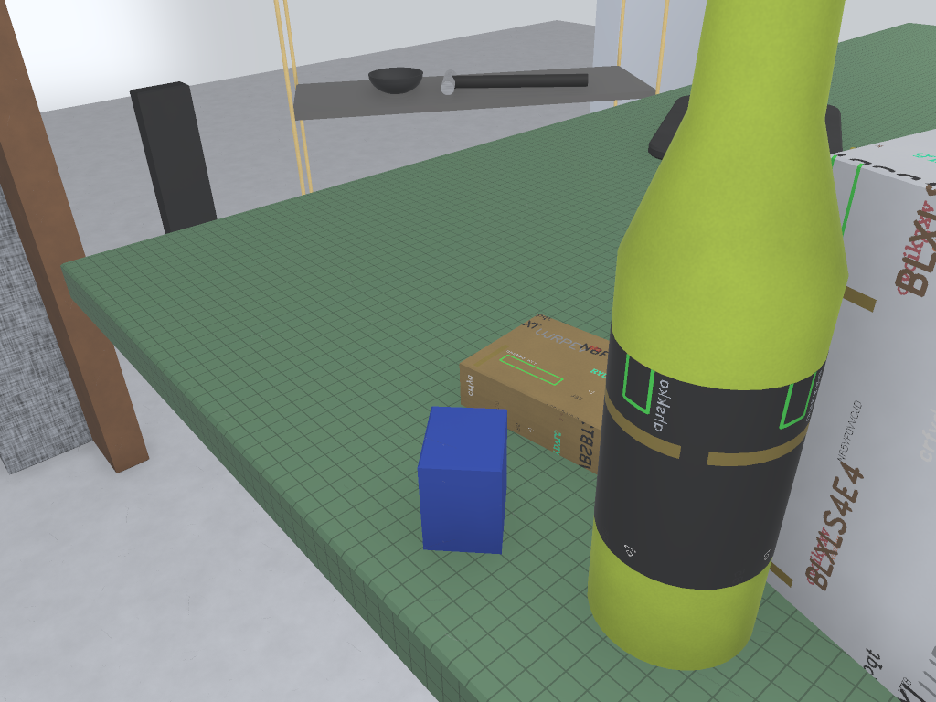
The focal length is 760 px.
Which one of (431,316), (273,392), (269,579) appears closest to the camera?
(273,392)

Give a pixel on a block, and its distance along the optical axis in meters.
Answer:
[463,480], 0.282 meters

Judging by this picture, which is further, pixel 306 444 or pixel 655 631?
pixel 306 444

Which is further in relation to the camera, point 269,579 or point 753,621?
point 269,579

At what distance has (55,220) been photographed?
1262 millimetres

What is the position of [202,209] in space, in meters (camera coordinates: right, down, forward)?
(-0.723, -0.384, 2.070)

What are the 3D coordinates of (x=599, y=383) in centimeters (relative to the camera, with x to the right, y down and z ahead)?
(6.1, 1.5, 35.4)

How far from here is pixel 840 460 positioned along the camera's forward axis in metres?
0.24

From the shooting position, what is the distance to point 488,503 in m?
0.29

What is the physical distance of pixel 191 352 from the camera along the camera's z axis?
436 millimetres

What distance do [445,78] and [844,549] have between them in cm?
145.1

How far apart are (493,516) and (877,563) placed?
0.13m

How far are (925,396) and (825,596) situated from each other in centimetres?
9.0

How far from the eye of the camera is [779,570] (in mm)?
278

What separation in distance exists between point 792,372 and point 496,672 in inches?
5.55

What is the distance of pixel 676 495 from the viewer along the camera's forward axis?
218 mm

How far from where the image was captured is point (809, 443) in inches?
9.79

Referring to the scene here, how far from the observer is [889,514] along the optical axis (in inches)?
8.98
